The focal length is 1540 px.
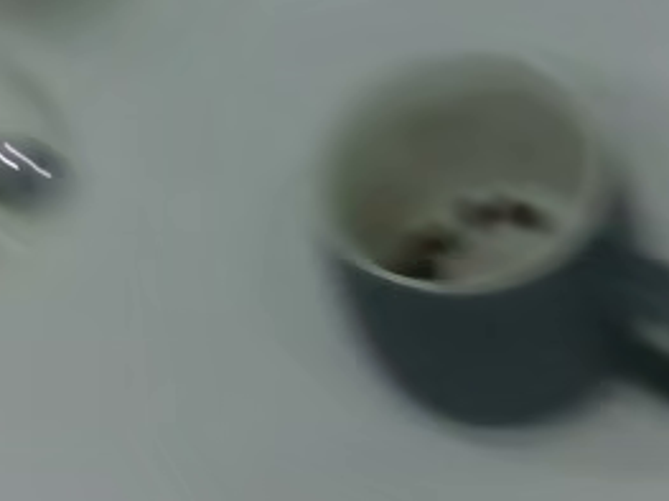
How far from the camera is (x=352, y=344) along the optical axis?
0.456 m

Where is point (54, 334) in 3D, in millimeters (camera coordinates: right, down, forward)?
(-87, 26, 480)

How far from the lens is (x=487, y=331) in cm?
38.9

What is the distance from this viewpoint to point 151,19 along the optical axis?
52.3cm

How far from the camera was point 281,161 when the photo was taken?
48.9 cm

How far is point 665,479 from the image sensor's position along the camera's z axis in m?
0.420

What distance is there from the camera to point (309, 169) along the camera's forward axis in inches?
19.10

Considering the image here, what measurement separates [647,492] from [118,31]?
23.4 centimetres

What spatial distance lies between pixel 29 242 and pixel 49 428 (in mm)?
65

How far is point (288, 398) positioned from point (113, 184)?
0.323ft

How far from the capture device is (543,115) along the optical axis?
409mm

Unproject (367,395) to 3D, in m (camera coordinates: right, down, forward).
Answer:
(0.010, 0.042, 0.448)

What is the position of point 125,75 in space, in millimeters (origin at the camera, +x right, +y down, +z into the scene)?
(-70, -59, 516)

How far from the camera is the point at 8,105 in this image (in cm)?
52.1

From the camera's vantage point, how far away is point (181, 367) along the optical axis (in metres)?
0.466
